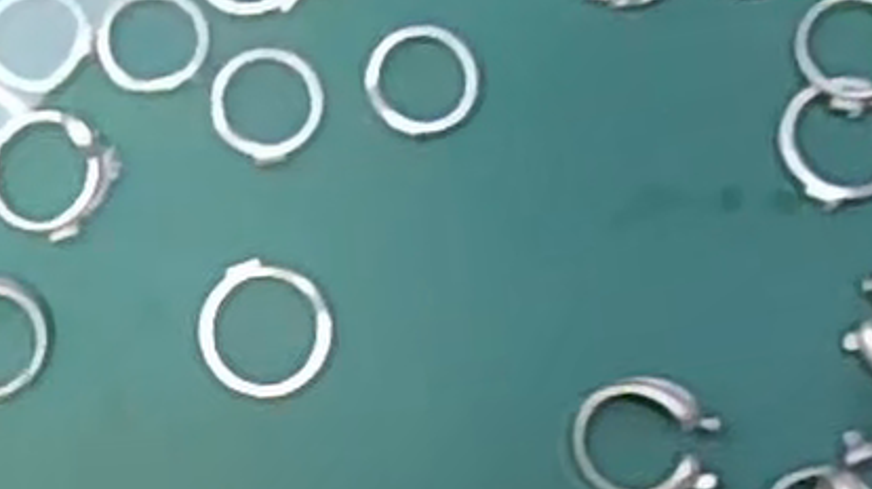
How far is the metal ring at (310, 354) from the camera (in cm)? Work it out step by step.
Edge pixels: (260, 259), (260, 401)
True size: about 2.4 cm
Apparent size = 401 - 259 = 142 px
Focal length: about 1670 px
Depth = focal length * true size / apparent size = 1670 * 2.4 / 142 = 28.2 cm
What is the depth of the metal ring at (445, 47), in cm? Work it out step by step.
Edge pixels: (363, 82), (481, 82)
True size: about 2.1 cm
Apparent size = 481 - 363 = 118 px
Depth = focal length * true size / apparent size = 1670 * 2.1 / 118 = 29.7 cm
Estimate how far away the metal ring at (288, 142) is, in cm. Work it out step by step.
Edge pixels: (267, 48), (267, 165)
True size: about 2.1 cm
Apparent size = 165 - 48 = 117 px
Depth = focal length * true size / apparent size = 1670 * 2.1 / 117 = 30.0 cm
